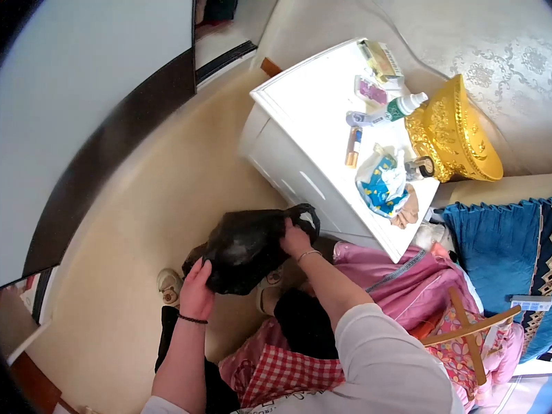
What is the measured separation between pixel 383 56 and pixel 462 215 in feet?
1.556

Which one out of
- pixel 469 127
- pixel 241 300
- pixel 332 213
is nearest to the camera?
pixel 469 127

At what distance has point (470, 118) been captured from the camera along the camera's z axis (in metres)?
0.291

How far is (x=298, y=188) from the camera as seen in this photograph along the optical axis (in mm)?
599

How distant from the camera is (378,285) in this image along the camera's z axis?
47.5 cm

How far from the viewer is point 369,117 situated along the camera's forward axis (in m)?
0.378

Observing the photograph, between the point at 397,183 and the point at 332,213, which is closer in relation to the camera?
the point at 397,183

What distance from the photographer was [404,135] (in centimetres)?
42.6

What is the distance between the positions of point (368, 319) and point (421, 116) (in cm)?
46.6

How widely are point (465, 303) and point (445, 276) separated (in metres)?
0.281

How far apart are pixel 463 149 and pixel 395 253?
0.287 metres

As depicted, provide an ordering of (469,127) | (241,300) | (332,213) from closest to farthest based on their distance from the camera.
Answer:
(469,127), (332,213), (241,300)

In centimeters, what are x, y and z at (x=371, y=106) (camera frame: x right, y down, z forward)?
(19.8, -21.5, 38.1)

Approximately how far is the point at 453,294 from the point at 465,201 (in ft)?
0.947

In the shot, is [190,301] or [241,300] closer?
[190,301]

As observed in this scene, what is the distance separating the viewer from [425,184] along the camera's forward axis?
429 mm

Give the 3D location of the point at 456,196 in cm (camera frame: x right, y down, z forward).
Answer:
(54.1, -3.3, 47.1)

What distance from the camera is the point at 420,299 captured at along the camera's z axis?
1.383 ft

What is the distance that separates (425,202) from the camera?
1.421 feet

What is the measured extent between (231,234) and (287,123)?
324 mm

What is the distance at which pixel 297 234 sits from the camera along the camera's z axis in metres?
0.541

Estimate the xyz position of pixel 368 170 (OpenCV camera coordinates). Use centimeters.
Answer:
(16.9, -6.8, 36.2)
